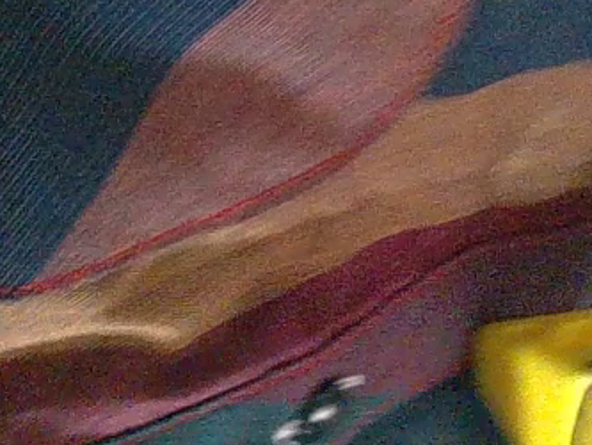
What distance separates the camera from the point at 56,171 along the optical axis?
0.088 m

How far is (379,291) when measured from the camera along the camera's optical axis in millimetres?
140

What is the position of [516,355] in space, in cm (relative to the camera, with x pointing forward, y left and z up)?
(14.3, -4.2, -2.5)

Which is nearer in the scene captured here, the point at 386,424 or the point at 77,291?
the point at 77,291

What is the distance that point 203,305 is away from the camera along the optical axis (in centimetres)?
11.8

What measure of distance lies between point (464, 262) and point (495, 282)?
0.037ft

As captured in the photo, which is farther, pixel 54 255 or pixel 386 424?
pixel 386 424

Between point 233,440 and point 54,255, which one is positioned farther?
point 233,440

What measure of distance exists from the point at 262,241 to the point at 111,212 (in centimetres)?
3.0

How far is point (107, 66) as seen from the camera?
85mm

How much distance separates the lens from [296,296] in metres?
0.130

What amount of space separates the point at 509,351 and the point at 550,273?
0.031 metres

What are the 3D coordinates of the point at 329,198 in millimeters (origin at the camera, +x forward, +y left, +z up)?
(121, -6, 4)

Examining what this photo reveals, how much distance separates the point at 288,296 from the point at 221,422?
2.6cm

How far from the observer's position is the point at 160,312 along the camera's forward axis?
4.46 inches

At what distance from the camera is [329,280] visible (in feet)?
0.436

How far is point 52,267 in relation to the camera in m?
0.095

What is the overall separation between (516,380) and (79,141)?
9.9cm

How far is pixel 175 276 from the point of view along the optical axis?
0.111 metres

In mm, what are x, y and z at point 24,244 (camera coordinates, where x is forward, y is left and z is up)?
(90, 36, -3)

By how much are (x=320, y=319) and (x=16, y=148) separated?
0.068 metres
